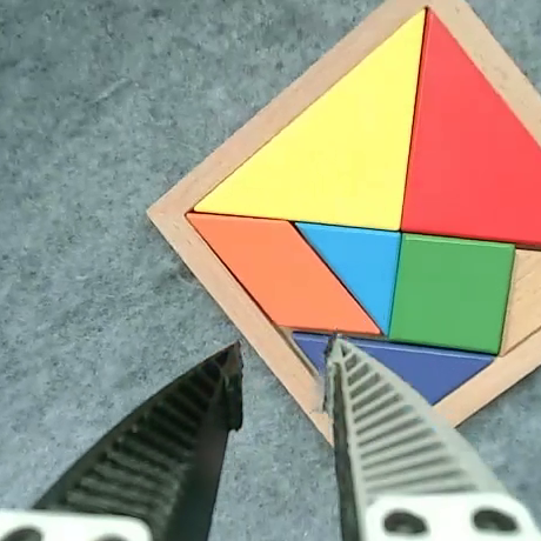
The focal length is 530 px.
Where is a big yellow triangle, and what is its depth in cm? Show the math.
Position in the image: (336, 152)
Endpoints: (307, 108), (400, 215)
Apparent size = sqrt((400 - 307)^2 + (215 - 108)^2) = 142 px
Real size: about 4.6 cm
Depth = focal length * real size / apparent size = 530 * 4.6 / 142 = 17.2 cm
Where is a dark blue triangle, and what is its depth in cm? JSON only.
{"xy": [425, 366], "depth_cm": 17.3}
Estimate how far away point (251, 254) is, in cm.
17.6
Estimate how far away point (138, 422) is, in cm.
9.9
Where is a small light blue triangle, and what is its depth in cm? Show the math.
Position in the image: (360, 258)
Endpoints: (340, 279), (396, 232)
Apparent size = sqrt((396 - 340)^2 + (279 - 232)^2) = 73 px
Real size: about 2.3 cm
Depth = focal length * real size / apparent size = 530 * 2.3 / 73 = 16.7 cm
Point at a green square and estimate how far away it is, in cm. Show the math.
Position in the image: (452, 292)
Endpoints: (395, 285), (507, 300)
Apparent size = sqrt((507 - 395)^2 + (300 - 285)^2) = 113 px
Real size: about 3.5 cm
Depth = focal length * real size / apparent size = 530 * 3.5 / 113 = 16.4 cm
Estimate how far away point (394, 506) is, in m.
0.075
